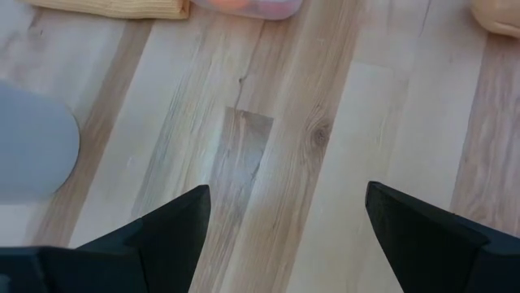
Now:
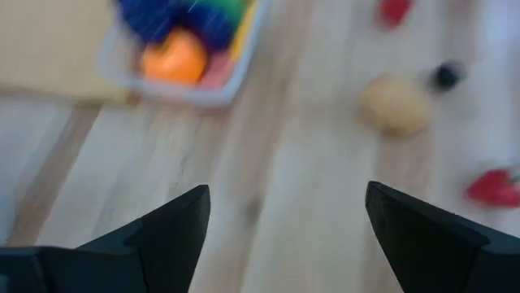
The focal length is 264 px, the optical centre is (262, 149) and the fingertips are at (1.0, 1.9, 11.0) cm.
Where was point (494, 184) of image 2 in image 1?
out of view
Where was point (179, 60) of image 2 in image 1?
out of view
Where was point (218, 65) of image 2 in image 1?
out of view
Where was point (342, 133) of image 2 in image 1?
[435, 43]
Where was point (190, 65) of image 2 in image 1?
out of view
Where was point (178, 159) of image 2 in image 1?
[235, 81]
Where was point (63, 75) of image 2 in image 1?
out of view
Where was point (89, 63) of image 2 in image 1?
out of view
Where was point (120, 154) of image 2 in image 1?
[174, 75]
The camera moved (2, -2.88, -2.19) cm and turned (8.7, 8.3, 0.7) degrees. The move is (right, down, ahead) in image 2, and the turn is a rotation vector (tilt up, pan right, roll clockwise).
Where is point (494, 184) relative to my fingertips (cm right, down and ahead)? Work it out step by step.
Same point in image 1: out of view, so can't triangulate
Depth by eye ≈ 20.3 cm
Right of the camera ≈ 18.1 cm
Down from the camera ≈ 2.7 cm
Offset = (right, down, depth) − fingertips = (18.1, 2.7, 20.3) − (1.0, 1.9, 11.0) = (17.1, 0.8, 9.3) cm
Between the fingers? no
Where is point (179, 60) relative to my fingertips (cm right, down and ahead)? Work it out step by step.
Same point in image 1: out of view, so can't triangulate
Depth by eye ≈ 21.4 cm
Right of the camera = (x − centre x) × depth / focal length = (179 − 262) × 21.4 / 264 = -6.7 cm
Down from the camera = (y − centre y) × depth / focal length = (60 − 149) × 21.4 / 264 = -7.2 cm
Offset = (right, down, depth) − fingertips = (-6.7, -7.2, 21.4) − (1.0, 1.9, 11.0) = (-7.7, -9.1, 10.4) cm
Between the fingers? no
